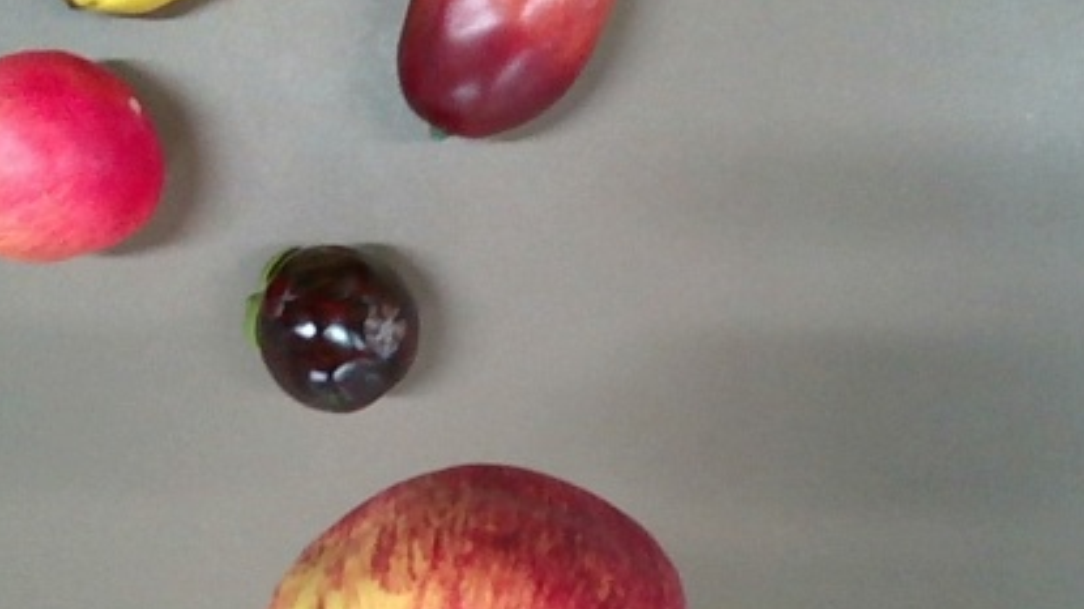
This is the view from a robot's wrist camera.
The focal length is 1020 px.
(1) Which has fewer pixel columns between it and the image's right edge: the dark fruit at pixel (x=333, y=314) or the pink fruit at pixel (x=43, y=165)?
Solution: the dark fruit
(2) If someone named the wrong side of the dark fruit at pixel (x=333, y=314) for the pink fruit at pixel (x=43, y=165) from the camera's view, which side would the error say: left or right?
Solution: right
